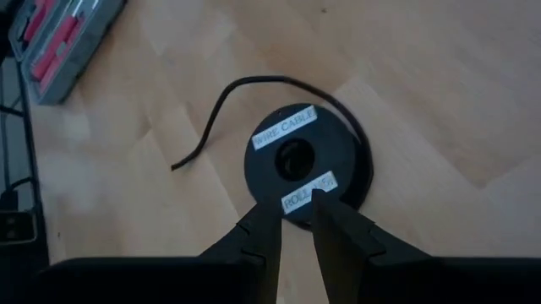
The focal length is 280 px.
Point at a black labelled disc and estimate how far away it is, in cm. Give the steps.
Pixel: (307, 155)
Edge pixels: (252, 134), (364, 197)
Apparent span = sqrt((364 - 252)**2 + (197 - 134)**2) = 129 px
Real span ~ 7.7 cm
Depth = focal length * real span / apparent span = 280 * 7.7 / 129 = 16.7 cm
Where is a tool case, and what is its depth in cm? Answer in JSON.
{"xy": [66, 38], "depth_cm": 37.9}
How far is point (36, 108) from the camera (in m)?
0.418
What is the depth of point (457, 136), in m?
0.151
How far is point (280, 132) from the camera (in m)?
0.165
